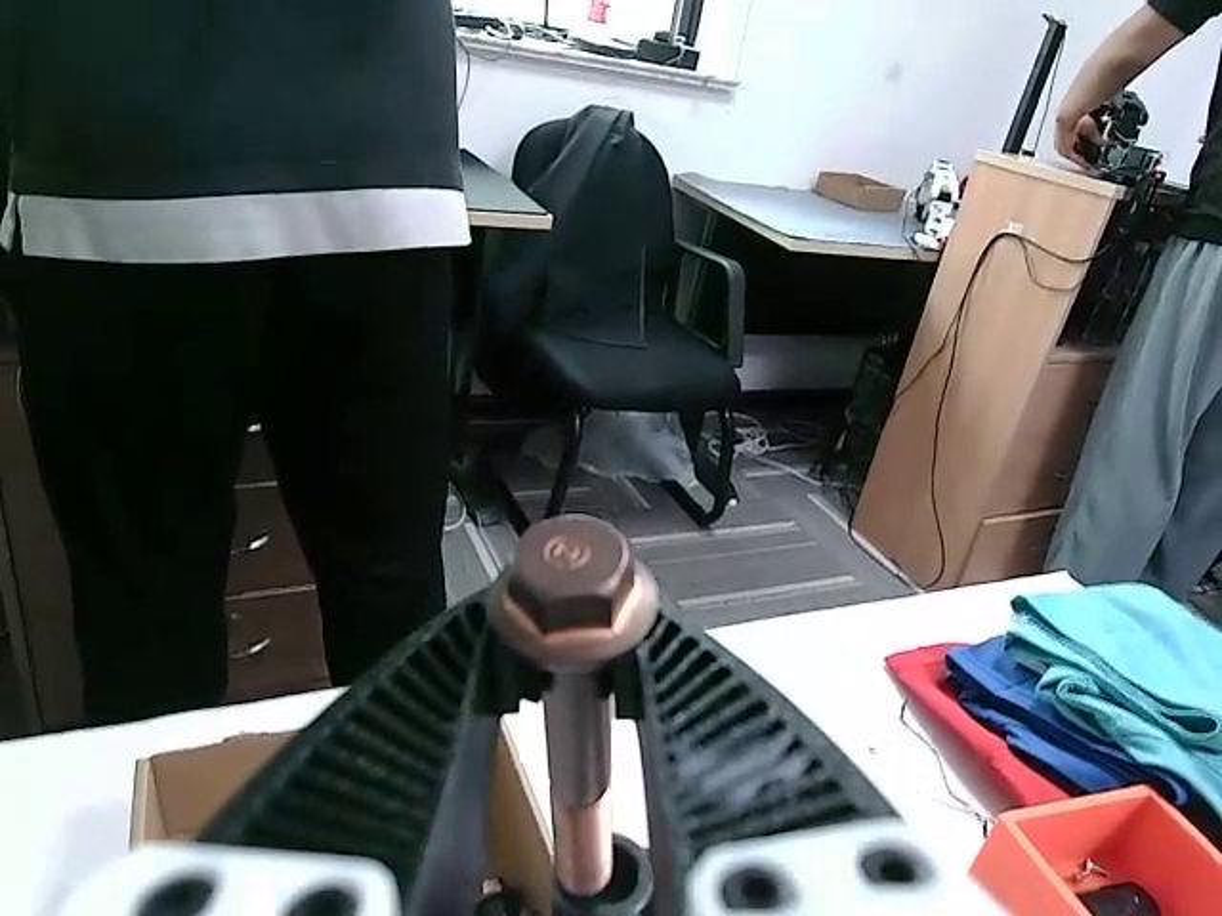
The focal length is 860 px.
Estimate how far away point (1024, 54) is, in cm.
220.5
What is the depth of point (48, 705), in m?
1.13
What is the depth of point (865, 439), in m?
2.19
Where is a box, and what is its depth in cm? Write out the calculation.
Pixel: (850, 189)
Edge pixels: (818, 177), (901, 205)
Size in pixels = √((901 − 818)² + (205 − 177)²) = 88 px
Actual size ≈ 21.2 cm
Depth = focal length × actual size / size in pixels = 860 × 21.2 / 88 = 207.2 cm
